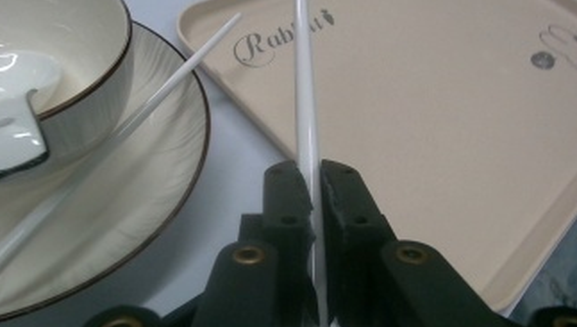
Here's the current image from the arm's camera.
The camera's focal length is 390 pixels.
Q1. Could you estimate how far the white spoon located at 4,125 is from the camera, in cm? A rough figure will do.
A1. 11 cm

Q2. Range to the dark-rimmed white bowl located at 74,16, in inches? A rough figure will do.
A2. 7 in

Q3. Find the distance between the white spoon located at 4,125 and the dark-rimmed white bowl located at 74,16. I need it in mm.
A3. 98 mm

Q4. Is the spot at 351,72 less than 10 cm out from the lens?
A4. no

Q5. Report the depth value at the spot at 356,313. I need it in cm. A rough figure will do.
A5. 8 cm

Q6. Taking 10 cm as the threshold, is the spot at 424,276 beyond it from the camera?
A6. no

